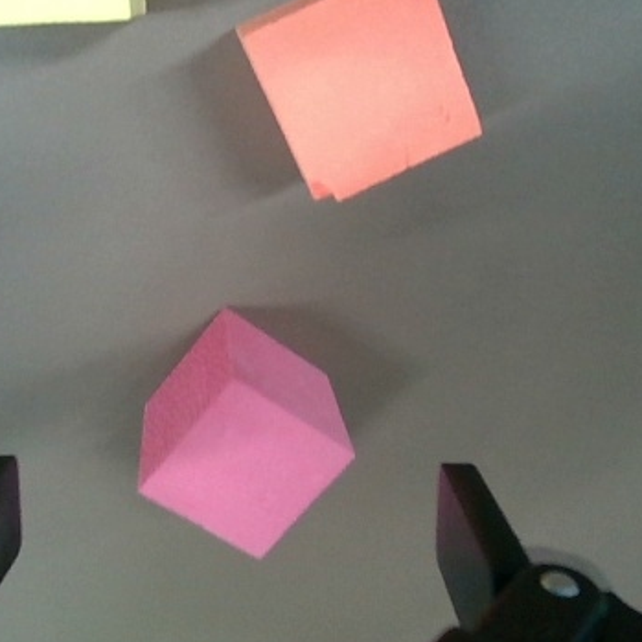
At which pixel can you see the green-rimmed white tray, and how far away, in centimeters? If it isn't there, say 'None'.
None
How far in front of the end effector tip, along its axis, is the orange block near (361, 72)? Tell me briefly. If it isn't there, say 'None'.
6.7 centimetres from the fingertips.
